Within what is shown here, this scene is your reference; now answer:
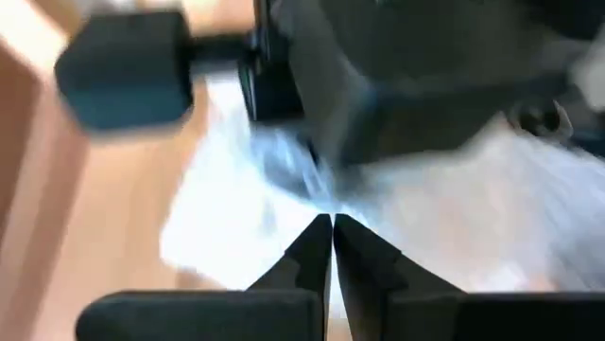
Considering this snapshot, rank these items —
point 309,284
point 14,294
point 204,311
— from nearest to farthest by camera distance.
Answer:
point 204,311, point 309,284, point 14,294

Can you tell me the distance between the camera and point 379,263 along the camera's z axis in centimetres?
6.9

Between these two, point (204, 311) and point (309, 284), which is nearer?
point (204, 311)

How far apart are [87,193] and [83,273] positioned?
0.211 ft

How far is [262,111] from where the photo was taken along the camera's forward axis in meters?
0.15

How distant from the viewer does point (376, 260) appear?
7.1 centimetres

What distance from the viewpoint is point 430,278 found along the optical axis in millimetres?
62

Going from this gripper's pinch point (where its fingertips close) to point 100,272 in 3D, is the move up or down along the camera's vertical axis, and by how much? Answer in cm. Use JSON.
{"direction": "down", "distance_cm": 5.7}

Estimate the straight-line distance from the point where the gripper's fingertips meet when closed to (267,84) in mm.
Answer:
72

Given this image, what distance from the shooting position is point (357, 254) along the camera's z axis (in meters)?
0.08

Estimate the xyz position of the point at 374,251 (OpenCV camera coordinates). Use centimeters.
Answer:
(1.7, 1.9, 7.5)

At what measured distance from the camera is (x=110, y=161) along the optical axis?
26.5 centimetres

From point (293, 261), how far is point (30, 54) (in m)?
0.37

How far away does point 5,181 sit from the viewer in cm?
24.6

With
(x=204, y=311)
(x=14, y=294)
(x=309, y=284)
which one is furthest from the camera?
(x=14, y=294)

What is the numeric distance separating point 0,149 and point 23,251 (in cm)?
8.8

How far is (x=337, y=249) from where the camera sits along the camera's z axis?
95 mm

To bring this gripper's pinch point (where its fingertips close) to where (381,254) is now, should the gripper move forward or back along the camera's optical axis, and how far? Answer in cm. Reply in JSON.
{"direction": "back", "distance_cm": 3.6}

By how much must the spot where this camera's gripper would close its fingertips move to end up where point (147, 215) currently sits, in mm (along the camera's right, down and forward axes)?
(-140, 15, 142)

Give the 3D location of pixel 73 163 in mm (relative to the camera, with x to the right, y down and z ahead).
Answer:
(-201, -9, 262)

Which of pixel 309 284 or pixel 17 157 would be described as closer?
pixel 309 284

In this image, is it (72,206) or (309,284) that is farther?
(72,206)

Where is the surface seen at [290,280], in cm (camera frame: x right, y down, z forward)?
(-0.3, 2.1, 6.1)

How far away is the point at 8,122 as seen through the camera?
26.0 cm

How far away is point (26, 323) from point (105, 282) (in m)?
0.06

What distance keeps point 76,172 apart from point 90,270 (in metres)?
0.09

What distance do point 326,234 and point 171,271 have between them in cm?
19.7
